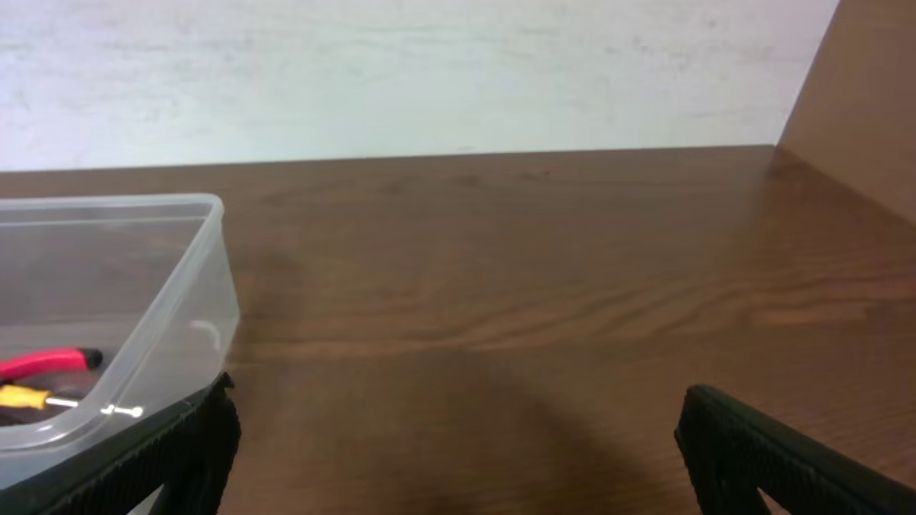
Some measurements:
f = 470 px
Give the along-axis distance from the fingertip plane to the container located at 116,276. 22.3cm
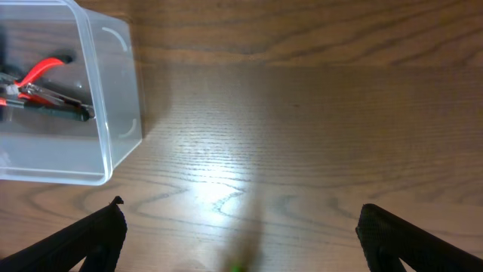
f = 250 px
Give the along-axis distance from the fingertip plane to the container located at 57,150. 25.2cm
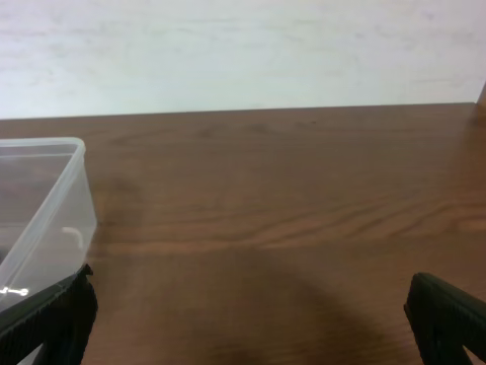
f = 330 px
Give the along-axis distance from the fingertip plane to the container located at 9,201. 22.5cm
